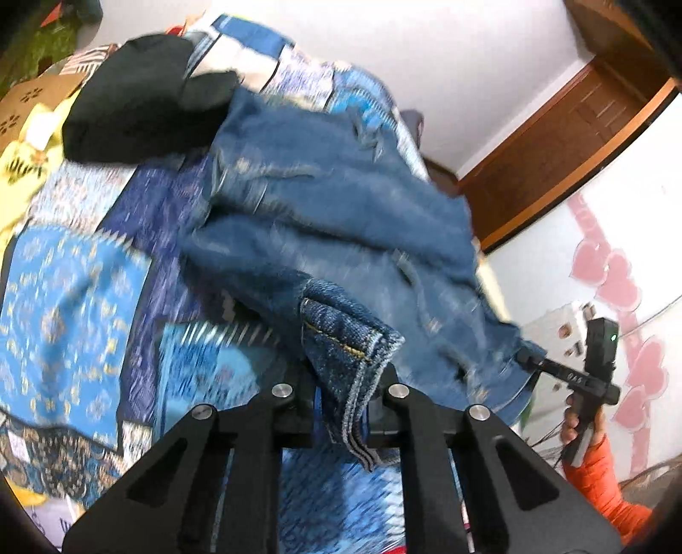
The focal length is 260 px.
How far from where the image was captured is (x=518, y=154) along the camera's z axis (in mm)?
1586

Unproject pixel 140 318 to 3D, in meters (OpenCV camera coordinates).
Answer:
(-0.185, 0.040, 0.187)

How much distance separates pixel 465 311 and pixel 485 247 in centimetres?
112.1

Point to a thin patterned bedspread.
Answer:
(72,298)

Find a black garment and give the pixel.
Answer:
(140, 98)

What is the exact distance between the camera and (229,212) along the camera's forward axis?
0.227 meters

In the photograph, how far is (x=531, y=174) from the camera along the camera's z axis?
149.2 centimetres

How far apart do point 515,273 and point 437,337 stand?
46.60 inches

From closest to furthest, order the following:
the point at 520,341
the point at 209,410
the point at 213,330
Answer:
the point at 209,410 → the point at 213,330 → the point at 520,341

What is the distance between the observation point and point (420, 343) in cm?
22.9

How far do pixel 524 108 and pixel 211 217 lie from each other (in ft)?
8.033

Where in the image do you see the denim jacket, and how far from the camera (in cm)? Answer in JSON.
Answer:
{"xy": [341, 222], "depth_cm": 28.3}

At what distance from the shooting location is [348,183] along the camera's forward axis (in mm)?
312

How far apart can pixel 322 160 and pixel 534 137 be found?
2.137m

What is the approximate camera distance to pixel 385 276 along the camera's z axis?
10.53 inches

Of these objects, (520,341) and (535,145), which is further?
(535,145)

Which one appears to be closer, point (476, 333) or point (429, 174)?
point (476, 333)

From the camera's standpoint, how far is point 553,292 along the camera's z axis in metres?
0.920

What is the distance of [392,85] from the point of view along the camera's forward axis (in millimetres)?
1308

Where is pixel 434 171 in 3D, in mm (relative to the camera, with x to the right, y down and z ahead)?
(801, -892, 2044)
